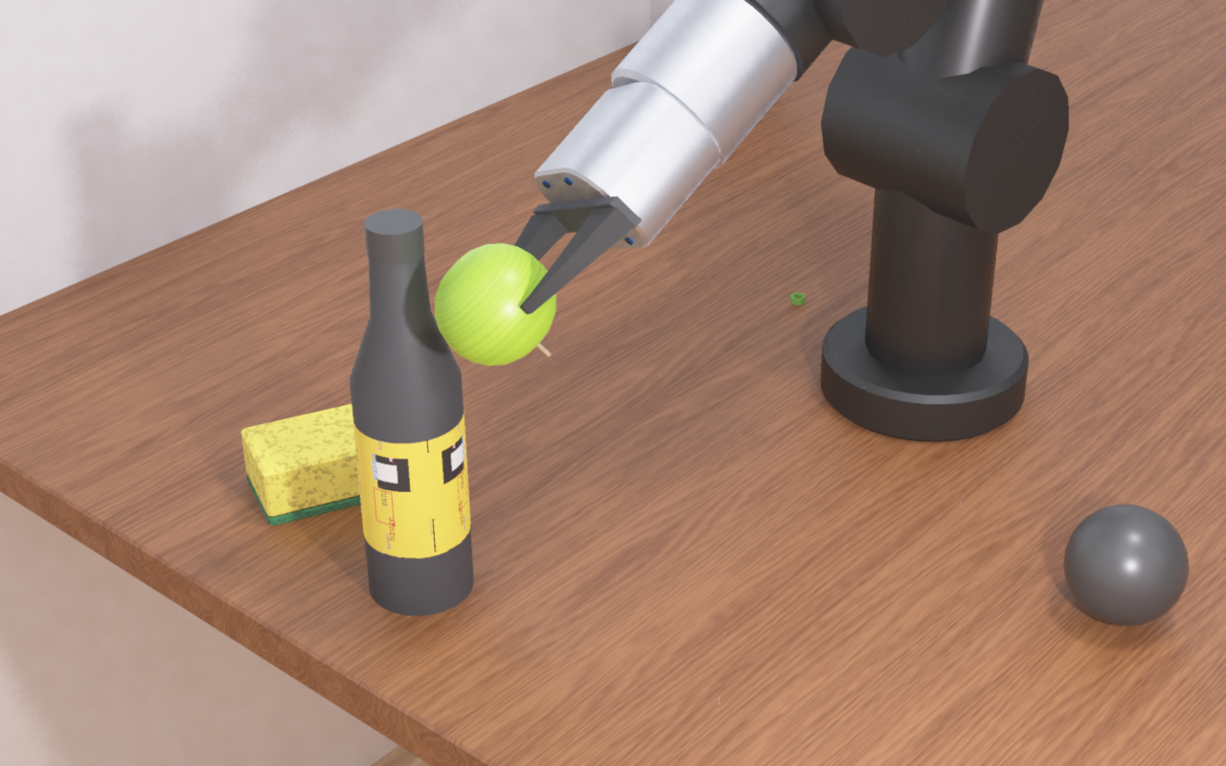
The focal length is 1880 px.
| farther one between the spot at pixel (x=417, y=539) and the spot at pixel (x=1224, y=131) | spot at pixel (x=1224, y=131) |
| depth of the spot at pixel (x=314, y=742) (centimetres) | 180.4 |
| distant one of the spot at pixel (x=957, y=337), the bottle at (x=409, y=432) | spot at pixel (x=957, y=337) |
